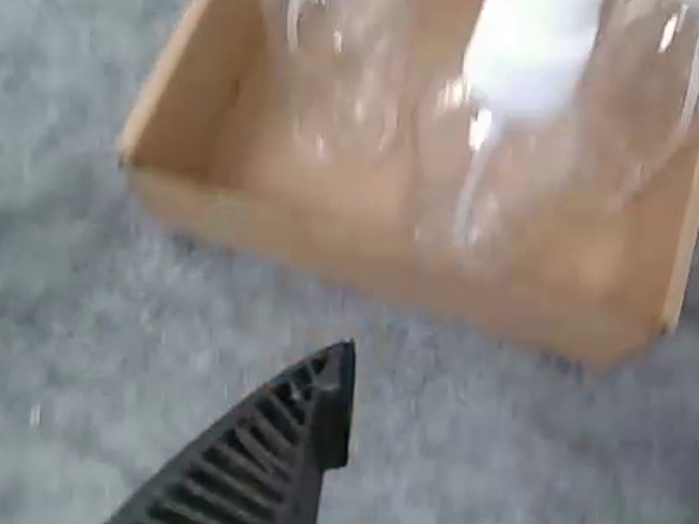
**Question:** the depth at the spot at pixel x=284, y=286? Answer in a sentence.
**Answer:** The spot at pixel x=284, y=286 sits 0.269m from the camera.

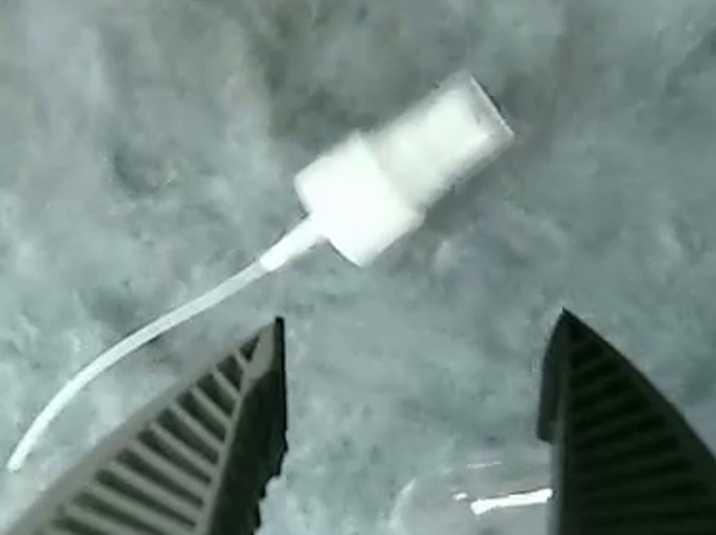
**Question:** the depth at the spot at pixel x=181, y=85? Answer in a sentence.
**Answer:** The spot at pixel x=181, y=85 sits 0.189m from the camera.

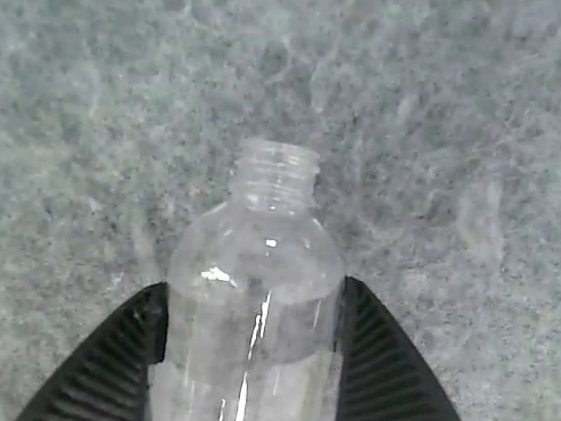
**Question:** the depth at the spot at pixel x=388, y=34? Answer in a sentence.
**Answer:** The spot at pixel x=388, y=34 sits 0.131m from the camera.

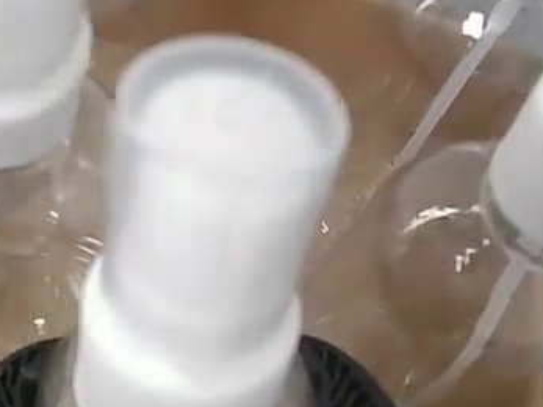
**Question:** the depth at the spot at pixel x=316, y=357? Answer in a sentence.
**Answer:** The spot at pixel x=316, y=357 sits 0.120m from the camera.

